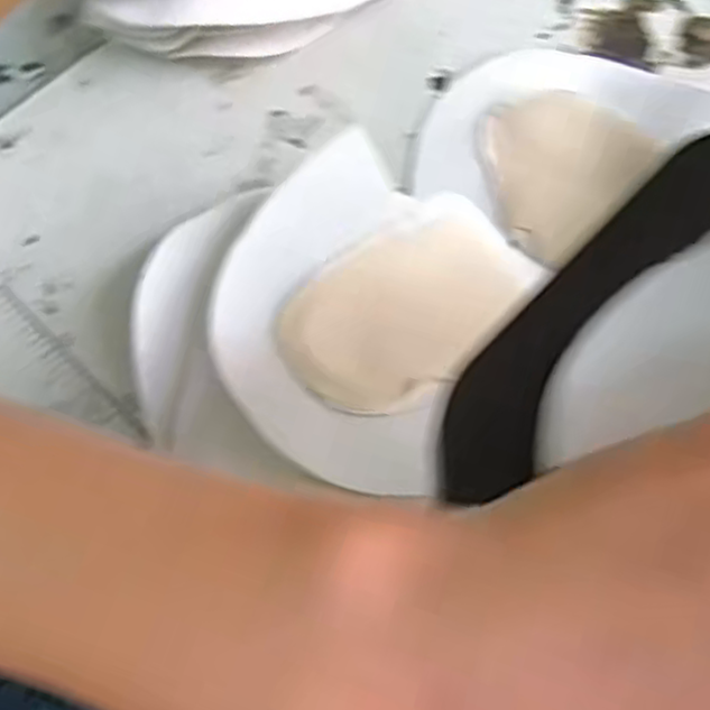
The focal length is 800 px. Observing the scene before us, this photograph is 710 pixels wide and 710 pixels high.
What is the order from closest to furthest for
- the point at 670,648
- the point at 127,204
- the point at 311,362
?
the point at 670,648 → the point at 311,362 → the point at 127,204

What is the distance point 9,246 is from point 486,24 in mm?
306

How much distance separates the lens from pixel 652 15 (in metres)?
0.486

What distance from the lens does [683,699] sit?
0.404 ft

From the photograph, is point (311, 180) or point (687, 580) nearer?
point (687, 580)

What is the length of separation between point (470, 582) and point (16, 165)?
40.7 centimetres

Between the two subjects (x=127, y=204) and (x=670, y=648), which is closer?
(x=670, y=648)

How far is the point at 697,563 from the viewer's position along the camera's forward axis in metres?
0.128

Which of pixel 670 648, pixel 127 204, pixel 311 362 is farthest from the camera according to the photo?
pixel 127 204

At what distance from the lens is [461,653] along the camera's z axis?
0.128m

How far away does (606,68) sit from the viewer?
1.532ft

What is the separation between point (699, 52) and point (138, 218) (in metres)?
0.337

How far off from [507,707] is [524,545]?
0.025 metres

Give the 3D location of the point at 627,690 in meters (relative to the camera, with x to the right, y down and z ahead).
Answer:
(0.041, 0.050, 0.124)

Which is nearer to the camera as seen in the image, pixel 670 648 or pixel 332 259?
pixel 670 648

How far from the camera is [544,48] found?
0.479 meters

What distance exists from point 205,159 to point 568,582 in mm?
369

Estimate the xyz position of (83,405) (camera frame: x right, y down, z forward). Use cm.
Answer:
(-13.5, 2.5, 39.2)

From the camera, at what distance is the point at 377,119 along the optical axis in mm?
452

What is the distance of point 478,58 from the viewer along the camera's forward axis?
474 millimetres

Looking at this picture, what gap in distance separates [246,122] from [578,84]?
19.0 centimetres

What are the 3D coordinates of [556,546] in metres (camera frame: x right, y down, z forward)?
(0.033, 0.031, 0.134)

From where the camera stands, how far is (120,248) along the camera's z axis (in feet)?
1.397
